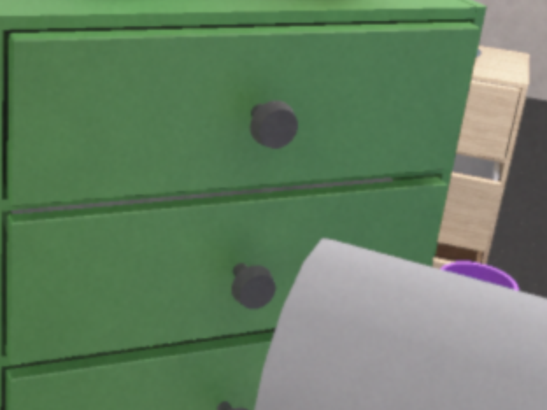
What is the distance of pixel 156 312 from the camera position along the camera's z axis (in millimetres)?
615

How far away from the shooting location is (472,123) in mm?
1952

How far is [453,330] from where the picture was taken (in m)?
0.335

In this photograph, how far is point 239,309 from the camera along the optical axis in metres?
0.642

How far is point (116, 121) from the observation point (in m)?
0.546

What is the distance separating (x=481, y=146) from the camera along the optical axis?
1966 millimetres
